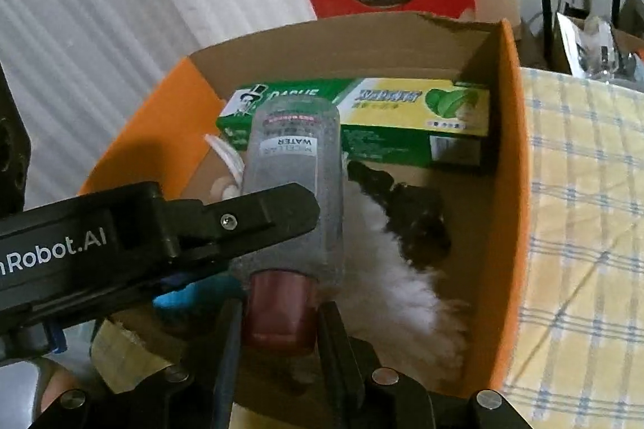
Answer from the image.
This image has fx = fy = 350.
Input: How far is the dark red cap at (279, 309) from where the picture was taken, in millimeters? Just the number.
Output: 107
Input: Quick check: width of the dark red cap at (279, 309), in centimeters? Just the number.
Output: 2.2
